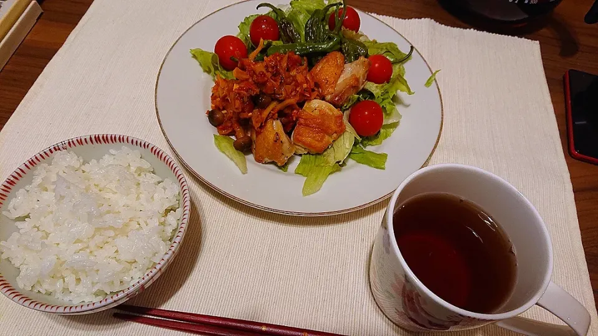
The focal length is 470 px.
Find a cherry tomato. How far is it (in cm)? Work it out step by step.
Pixel: (366, 117)
Edges: (365, 100), (367, 135)
Size in the image = sqrt((367 - 365)^2 + (135 - 100)^2) = 35 px
True size ≈ 2.9 cm
Distance from the camera = focal length * true size / size in the image = 470 * 2.9 / 35 = 38.9 cm
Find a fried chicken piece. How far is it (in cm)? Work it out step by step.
Pixel: (317, 127)
Edges: (298, 153), (332, 106)
Size in the image = sqrt((332 - 298)^2 + (153 - 106)^2) = 58 px
True size ≈ 4.5 cm
Distance from the camera = focal length * true size / size in the image = 470 * 4.5 / 58 = 36.5 cm
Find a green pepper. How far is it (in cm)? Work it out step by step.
Pixel: (306, 47)
Edges: (268, 50), (340, 45)
Size in the image = sqrt((340 - 268)^2 + (50 - 45)^2) = 72 px
True size ≈ 6.3 cm
Distance from the camera = focal length * true size / size in the image = 470 * 6.3 / 72 = 41.1 cm
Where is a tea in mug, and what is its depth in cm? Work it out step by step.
Pixel: (456, 251)
Edges: (404, 203), (507, 298)
Size in the image = sqrt((507 - 404)^2 + (298 - 203)^2) = 140 px
True size ≈ 7.9 cm
Distance from the camera = focal length * true size / size in the image = 470 * 7.9 / 140 = 26.5 cm
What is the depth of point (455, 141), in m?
0.39
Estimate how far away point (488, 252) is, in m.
0.27
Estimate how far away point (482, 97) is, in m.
0.42
